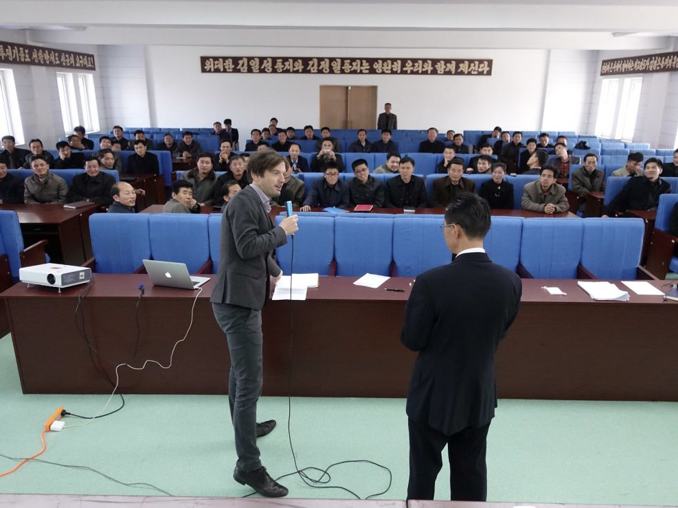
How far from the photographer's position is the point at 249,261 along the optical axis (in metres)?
2.07

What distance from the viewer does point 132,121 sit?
46.7 feet

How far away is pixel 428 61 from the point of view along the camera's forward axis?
516 inches

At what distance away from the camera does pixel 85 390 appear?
3.02 m

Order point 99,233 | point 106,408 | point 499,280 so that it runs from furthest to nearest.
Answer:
point 99,233 > point 106,408 > point 499,280

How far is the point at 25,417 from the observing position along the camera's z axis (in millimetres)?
2823

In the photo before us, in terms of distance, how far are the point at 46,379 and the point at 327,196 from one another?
3.27 meters

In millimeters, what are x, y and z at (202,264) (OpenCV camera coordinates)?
(-1016, 79, 3751)

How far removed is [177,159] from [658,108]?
9865 millimetres

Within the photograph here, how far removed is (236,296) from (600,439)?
206 centimetres

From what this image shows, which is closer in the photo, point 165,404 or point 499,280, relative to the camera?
point 499,280

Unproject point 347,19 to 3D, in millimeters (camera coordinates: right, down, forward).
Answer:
(130, -3374, 7233)

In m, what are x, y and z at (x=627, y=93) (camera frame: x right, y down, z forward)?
(7.19, -4.01, 12.45)

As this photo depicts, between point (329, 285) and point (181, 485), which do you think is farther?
point (329, 285)

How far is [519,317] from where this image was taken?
280 centimetres

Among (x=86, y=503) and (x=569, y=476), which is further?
(x=569, y=476)

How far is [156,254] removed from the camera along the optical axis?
3.73 m

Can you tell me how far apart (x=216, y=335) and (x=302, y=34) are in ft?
32.5

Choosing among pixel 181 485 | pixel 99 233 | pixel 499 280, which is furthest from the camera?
pixel 99 233

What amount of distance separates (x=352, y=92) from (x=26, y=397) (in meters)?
11.9

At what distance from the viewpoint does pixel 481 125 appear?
44.9 feet

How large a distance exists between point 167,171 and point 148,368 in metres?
5.63

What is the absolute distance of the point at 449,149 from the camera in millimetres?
6797
